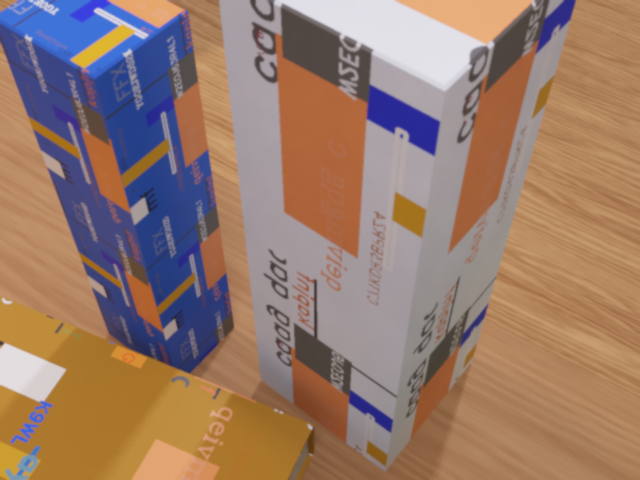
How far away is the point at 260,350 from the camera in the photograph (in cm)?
36.1

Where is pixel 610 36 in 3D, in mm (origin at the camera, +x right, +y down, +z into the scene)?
(627, -439, 1818)

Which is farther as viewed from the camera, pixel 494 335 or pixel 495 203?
pixel 494 335

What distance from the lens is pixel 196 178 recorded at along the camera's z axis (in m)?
0.309

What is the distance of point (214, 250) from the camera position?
347 mm

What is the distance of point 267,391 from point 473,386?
9.4cm

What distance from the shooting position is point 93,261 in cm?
34.4

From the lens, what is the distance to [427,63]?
0.193 metres

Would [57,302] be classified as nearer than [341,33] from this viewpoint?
No

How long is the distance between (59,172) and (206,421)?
11.6 centimetres

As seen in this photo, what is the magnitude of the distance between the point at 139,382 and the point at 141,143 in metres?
0.124

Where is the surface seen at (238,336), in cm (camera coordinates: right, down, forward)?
(-3.9, 4.6, 39.9)

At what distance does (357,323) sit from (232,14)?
115 millimetres

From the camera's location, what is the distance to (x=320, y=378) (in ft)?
1.110

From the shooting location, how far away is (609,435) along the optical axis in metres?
0.369

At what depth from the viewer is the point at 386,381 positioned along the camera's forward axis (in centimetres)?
30.1

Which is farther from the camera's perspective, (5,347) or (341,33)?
(5,347)
